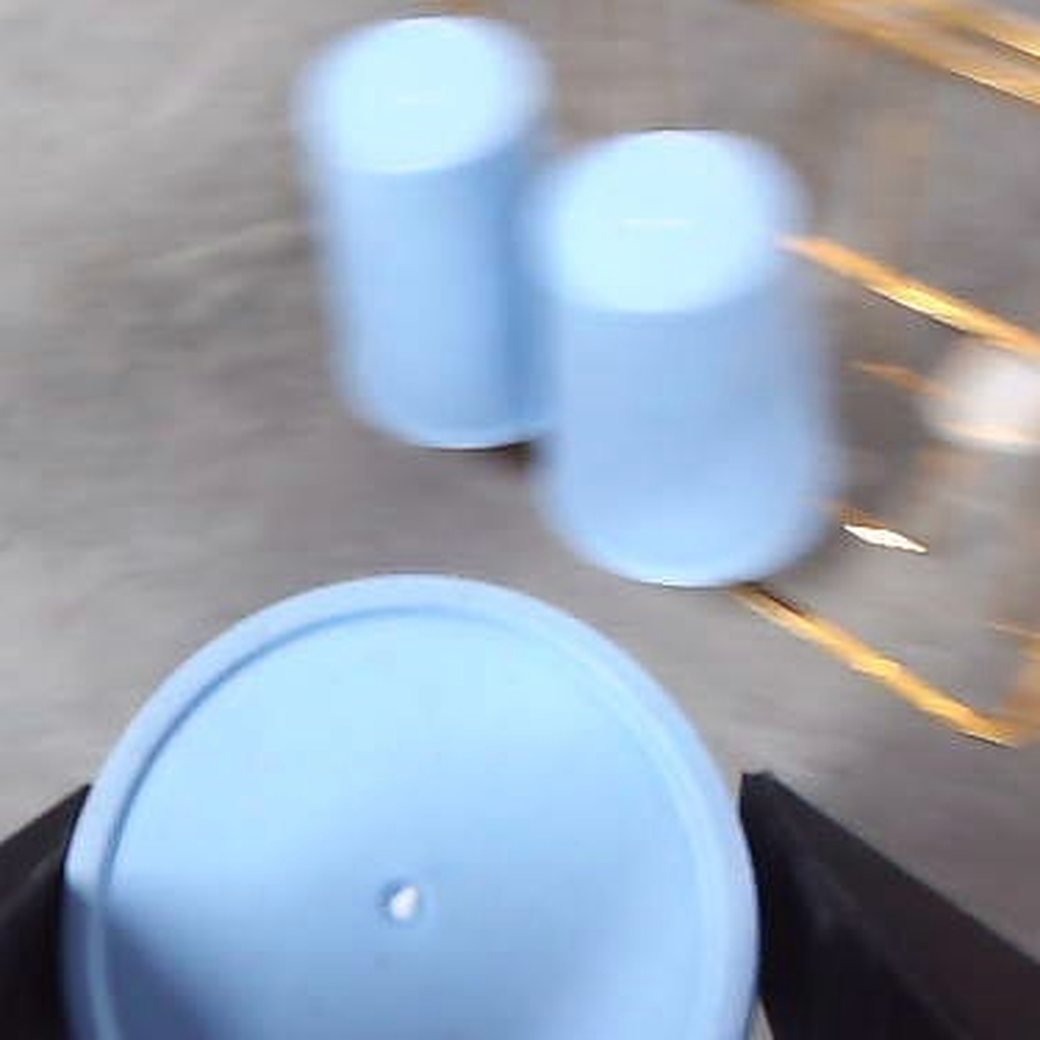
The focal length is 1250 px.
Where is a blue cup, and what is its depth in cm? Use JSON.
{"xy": [417, 112], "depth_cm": 32.1}
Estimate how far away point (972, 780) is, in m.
0.361
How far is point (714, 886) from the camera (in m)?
0.097
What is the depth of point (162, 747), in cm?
10.7
